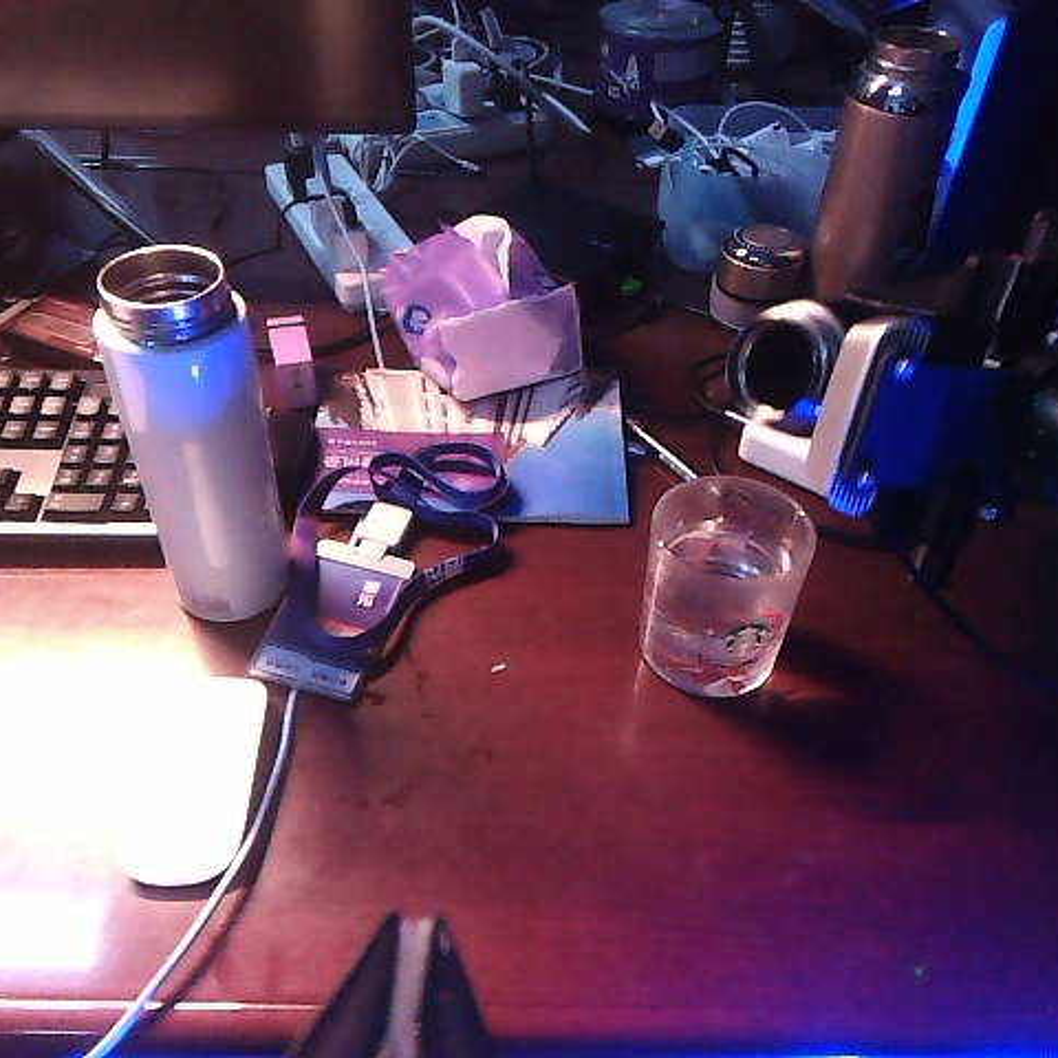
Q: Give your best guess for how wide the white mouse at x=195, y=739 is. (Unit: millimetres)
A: 67 mm
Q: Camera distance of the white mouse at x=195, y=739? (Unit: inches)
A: 19.5 in
